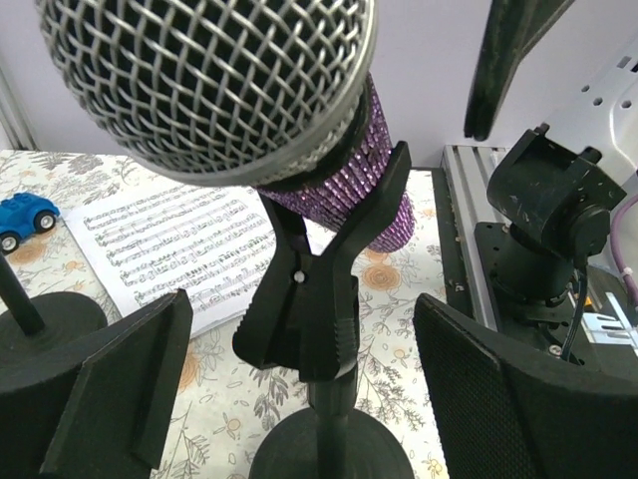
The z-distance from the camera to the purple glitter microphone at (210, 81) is 58mm.
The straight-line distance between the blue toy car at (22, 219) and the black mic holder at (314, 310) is 506mm.
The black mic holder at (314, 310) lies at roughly 131mm from the camera.
